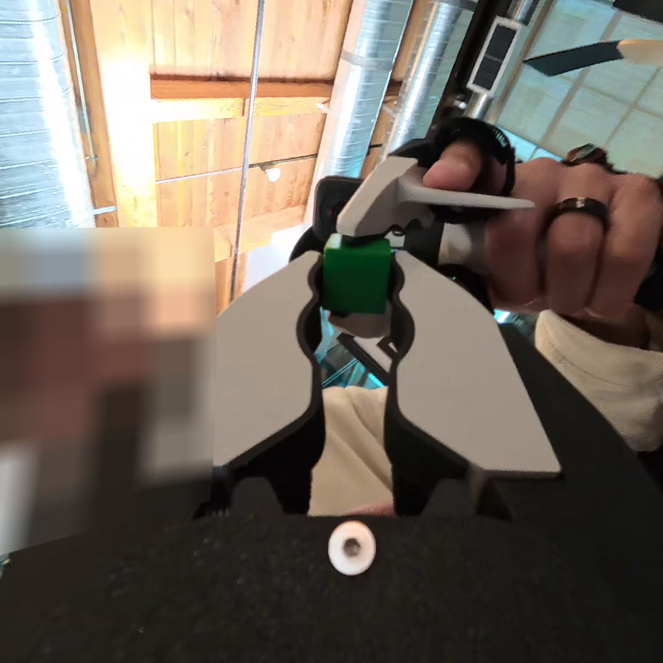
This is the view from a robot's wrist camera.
the surface at x=582, y=643 distance to camera ... 45 millimeters
the surface at x=407, y=355 depth value ... 85 millimeters
lens-to-surface at x=16, y=200 distance ... 1619 millimeters
the surface at x=227, y=95 camera depth ... 2474 millimeters
depth at the surface at x=324, y=221 ... 252 millimeters
